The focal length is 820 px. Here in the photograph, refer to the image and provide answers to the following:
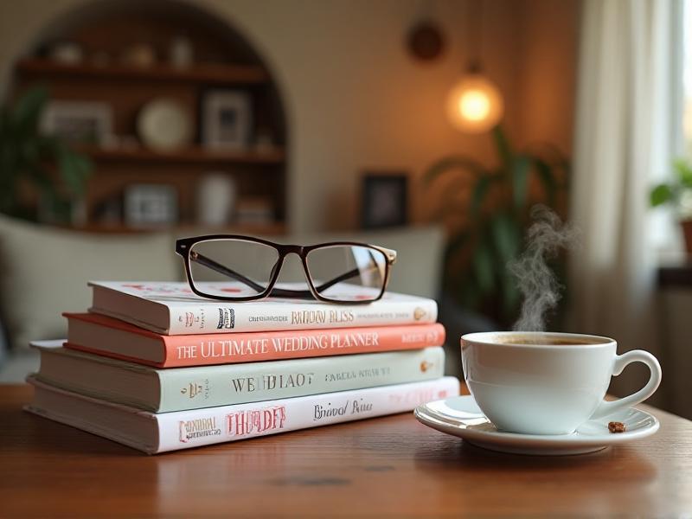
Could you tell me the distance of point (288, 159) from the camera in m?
3.95

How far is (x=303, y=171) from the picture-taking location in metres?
3.92

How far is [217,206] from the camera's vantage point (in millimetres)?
3969

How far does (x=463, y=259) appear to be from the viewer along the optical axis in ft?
13.1

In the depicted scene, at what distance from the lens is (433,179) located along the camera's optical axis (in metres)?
4.04

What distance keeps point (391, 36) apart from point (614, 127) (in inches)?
59.6

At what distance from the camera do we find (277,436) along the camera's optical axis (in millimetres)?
813

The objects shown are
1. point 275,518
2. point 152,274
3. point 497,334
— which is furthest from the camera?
point 152,274

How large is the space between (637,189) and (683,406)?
711 mm

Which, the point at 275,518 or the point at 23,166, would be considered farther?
the point at 23,166

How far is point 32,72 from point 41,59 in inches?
6.5

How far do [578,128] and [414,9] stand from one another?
1.35m

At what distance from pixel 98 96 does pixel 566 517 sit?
3.89 m

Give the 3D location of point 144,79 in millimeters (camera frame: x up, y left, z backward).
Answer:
(899, 1007, -4086)

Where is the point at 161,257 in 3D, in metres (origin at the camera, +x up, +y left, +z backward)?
(0.01, 0.58, -2.59)

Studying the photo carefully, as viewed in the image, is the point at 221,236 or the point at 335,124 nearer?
the point at 221,236

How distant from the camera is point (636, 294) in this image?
2.70 m

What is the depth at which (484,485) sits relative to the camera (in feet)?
2.12

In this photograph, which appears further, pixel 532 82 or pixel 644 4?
pixel 532 82

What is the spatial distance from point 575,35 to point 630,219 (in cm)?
84

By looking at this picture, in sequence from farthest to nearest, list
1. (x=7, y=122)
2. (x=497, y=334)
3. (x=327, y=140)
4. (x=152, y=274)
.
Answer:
(x=327, y=140), (x=7, y=122), (x=152, y=274), (x=497, y=334)

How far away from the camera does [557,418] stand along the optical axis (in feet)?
2.39

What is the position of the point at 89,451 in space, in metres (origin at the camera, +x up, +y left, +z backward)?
(-0.17, 0.23, -0.74)
